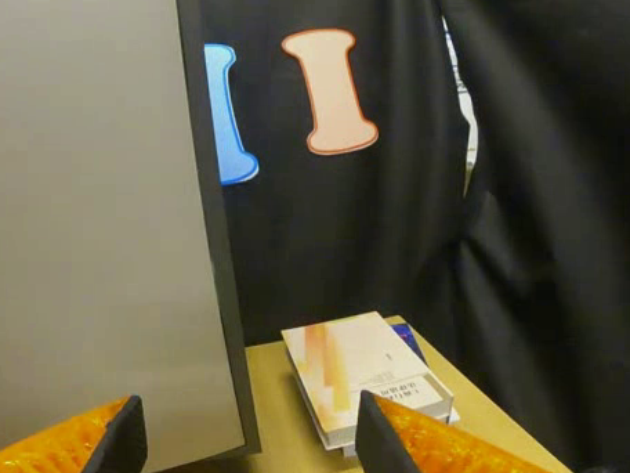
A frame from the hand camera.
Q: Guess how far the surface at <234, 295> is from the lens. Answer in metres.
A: 0.345 m
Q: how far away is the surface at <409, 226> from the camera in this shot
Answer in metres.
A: 1.009 m
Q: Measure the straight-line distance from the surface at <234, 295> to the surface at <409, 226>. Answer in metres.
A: 0.728 m
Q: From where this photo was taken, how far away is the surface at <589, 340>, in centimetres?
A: 69.4 cm
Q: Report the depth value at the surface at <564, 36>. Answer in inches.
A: 24.2 in
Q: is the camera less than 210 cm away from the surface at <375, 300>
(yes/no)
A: yes
